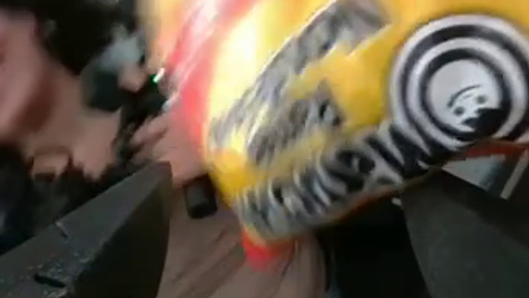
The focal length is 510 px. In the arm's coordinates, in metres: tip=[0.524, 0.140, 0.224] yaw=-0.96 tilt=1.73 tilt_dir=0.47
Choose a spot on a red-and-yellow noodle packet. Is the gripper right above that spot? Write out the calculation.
Red-and-yellow noodle packet: at (446, 2)
Where the gripper would land: (303, 191)
Error right in the image ≈ 0.040 m
Error up in the image ≈ -0.027 m, after correcting for the viewing angle (in raw pixels, the point is above the landing spot)
Image right, in the arm's axes = (cos(yaw), sin(yaw)) = (cos(-0.96), sin(-0.96)) = (0.574, -0.819)
Image up, in the arm's axes = (-sin(yaw), cos(yaw)) = (0.819, 0.574)
Move = error right × image right + error up × image up = 0.040 × (0.574, -0.819) + (-0.027) × (0.819, 0.574) = (0.001, -0.048) m
Target = tip + move = (0.524, 0.140) + (0.001, -0.048) = (0.525, 0.092) m
Length of the move = √(0.001² + (-0.048)²) = 0.048 m
Lined up (within 0.02 m)? 0.048 ≥ 0.02, so no
